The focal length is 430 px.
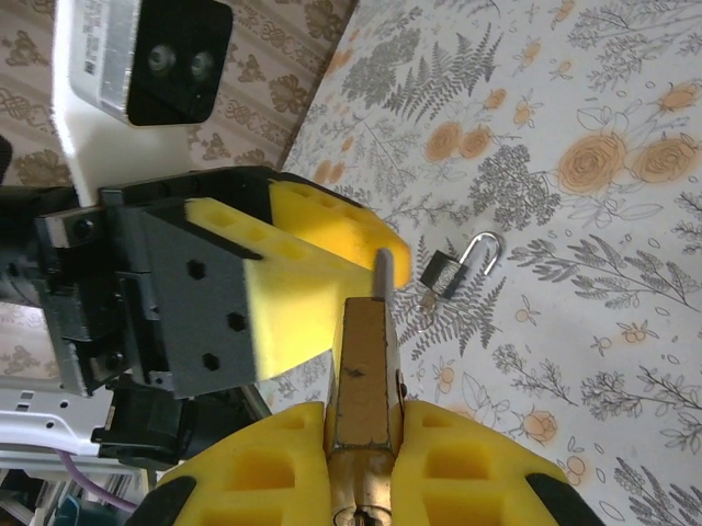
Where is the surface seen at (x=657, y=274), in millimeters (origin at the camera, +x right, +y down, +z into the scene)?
(154, 6, 215)

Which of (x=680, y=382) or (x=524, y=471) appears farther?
(x=680, y=382)

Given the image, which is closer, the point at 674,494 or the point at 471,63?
the point at 674,494

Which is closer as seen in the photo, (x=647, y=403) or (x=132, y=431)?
(x=647, y=403)

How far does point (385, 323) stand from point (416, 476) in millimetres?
34

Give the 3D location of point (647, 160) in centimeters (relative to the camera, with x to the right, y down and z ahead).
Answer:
(16.5, -5.7, 23.7)

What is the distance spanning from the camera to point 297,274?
0.368 ft

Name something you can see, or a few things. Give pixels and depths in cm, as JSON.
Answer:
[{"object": "padlock", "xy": [360, 362], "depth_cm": 8.2}, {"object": "key", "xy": [443, 274], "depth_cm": 31.7}]

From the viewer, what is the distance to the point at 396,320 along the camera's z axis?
35.5 centimetres

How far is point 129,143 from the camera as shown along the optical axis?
0.484ft

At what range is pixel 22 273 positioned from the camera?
0.167m

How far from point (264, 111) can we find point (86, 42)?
640 millimetres

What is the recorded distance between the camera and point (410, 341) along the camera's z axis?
33.5 centimetres

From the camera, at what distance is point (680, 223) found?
21.4cm

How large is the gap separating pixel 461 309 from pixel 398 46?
0.363 m

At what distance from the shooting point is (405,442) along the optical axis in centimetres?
7.3

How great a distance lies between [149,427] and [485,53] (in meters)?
0.463

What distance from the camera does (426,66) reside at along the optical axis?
0.453 metres
